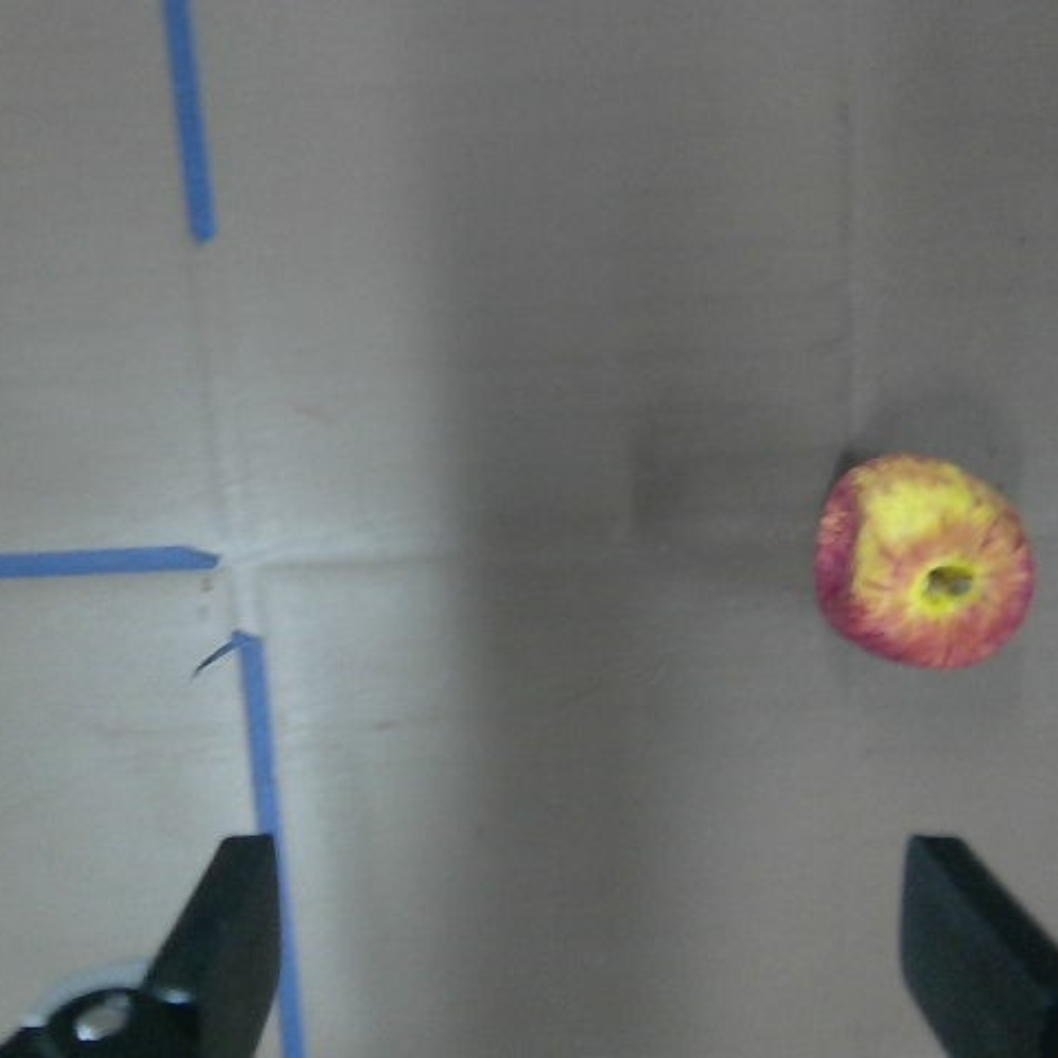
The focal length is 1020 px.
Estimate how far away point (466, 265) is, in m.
0.40
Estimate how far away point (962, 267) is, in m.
0.39
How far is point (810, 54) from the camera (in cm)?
38.4
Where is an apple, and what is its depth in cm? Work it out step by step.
Position in the image: (926, 567)
Opposite edges: (904, 663), (945, 462)
Apparent span = √((945 - 904)² + (663 - 462)²) = 205 px
True span ≈ 7.4 cm
Depth = focal length · true span / apparent span = 1020 · 7.4 / 205 = 36.8 cm
